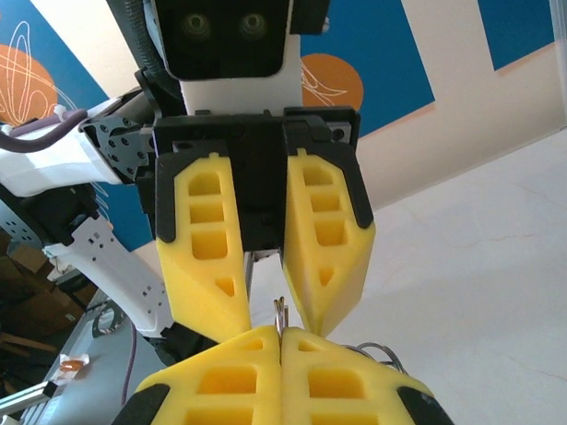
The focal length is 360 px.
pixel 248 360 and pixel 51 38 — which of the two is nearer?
pixel 248 360

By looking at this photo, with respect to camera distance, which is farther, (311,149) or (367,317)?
(367,317)

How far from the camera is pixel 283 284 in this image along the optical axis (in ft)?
2.317

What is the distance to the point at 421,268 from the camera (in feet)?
1.852

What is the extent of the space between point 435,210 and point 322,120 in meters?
0.559

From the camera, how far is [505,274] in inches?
19.12

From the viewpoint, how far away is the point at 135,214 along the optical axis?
83.2cm

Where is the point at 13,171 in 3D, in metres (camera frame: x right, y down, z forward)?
(-0.265, -0.041, 0.348)

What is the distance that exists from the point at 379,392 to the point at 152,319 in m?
0.507

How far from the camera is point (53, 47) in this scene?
0.637 meters

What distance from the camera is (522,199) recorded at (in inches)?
22.38

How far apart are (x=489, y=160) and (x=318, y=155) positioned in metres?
0.661

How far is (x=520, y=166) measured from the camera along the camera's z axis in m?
0.625

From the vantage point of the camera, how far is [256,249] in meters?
0.176

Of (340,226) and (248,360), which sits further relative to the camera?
(340,226)

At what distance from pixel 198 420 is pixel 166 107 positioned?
0.210 meters

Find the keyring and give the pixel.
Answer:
(280, 312)

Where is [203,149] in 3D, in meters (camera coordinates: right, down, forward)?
(-0.030, -0.024, 0.136)
